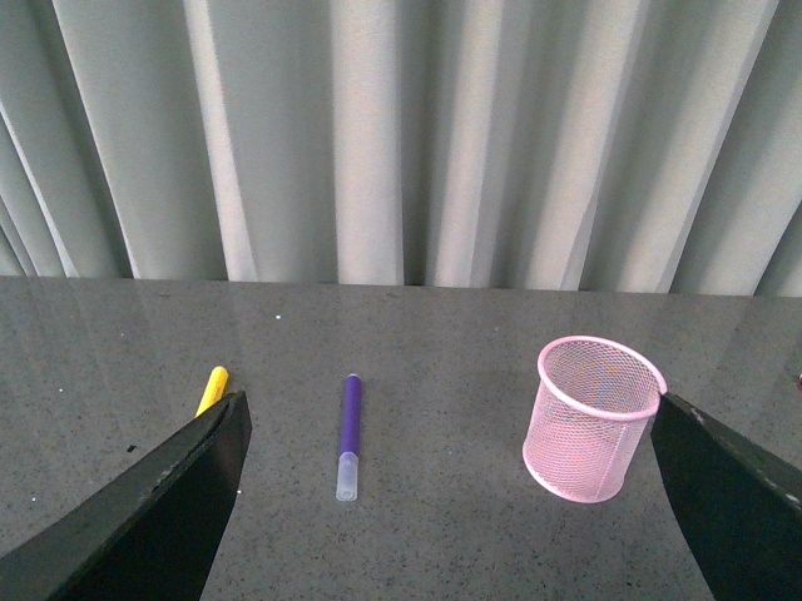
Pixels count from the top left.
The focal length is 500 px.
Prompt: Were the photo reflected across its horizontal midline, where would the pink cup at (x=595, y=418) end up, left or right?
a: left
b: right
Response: b

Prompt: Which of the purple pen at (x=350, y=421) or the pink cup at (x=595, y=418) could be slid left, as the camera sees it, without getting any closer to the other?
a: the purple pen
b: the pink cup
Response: a

